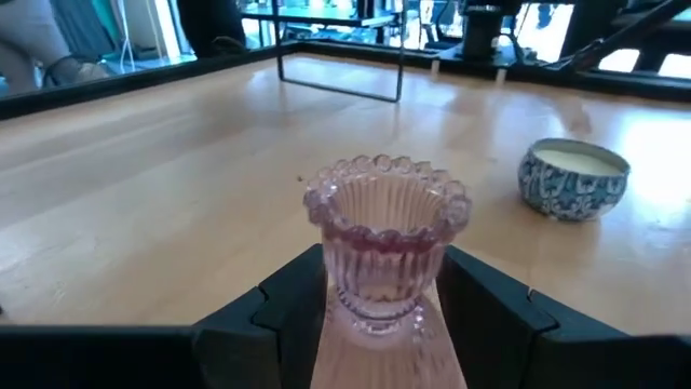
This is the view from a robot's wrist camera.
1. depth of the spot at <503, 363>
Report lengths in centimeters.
6.7
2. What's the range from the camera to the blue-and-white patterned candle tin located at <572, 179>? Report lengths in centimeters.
20.7
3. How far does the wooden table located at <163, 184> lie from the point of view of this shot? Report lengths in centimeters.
26.3
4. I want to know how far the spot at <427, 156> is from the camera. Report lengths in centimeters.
30.9
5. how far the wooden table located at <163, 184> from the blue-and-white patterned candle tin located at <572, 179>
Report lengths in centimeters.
27.9
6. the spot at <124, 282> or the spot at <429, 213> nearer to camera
spot at <429, 213>
